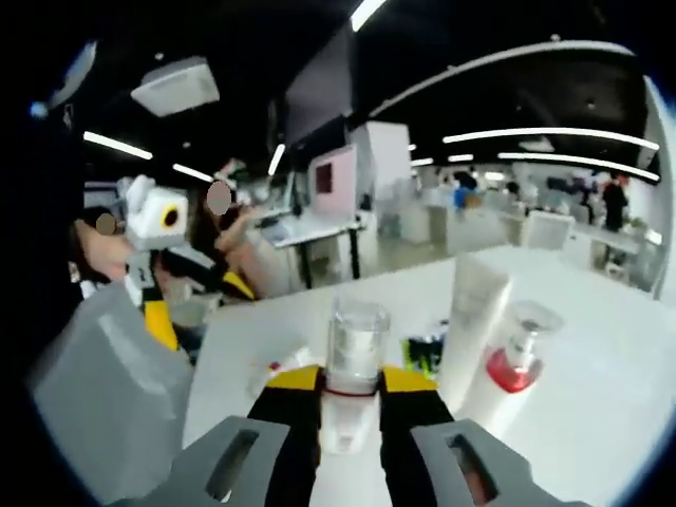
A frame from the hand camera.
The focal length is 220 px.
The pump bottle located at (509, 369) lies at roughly 4.3 inches from the camera.
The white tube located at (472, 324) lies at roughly 5.6 inches from the camera.
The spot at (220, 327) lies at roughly 15.7 inches from the camera.
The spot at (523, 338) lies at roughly 4.1 inches from the camera.
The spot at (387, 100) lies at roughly 127.5 inches from the camera.
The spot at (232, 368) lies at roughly 11.4 inches from the camera.
